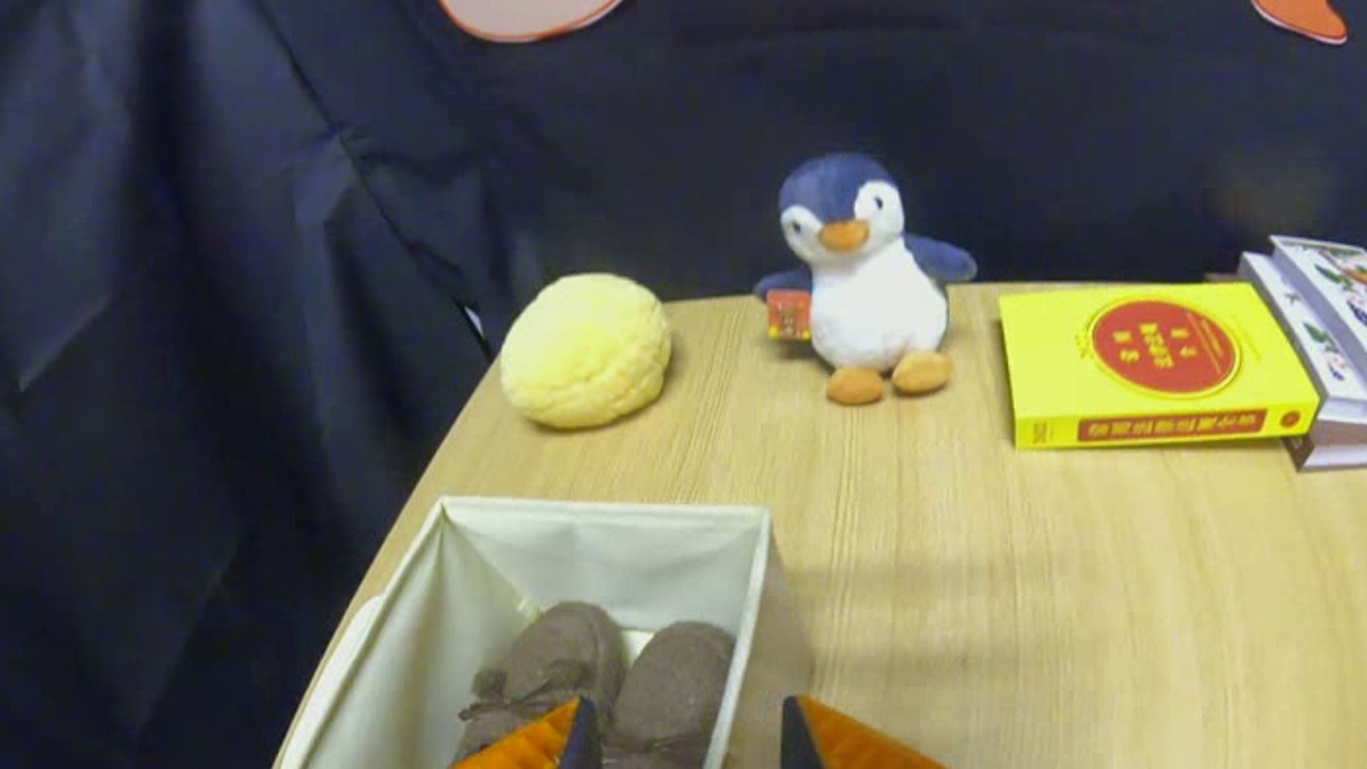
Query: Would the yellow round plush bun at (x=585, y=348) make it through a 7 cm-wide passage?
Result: no
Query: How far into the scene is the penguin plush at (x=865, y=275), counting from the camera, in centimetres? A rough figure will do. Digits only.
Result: 49
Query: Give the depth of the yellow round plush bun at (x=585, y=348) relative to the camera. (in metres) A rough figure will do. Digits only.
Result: 0.54
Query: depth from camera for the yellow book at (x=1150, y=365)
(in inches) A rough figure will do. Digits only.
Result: 17
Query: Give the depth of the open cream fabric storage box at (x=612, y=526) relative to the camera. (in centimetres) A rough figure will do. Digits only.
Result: 31
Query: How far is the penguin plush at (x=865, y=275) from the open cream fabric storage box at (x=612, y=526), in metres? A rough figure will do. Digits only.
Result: 0.33
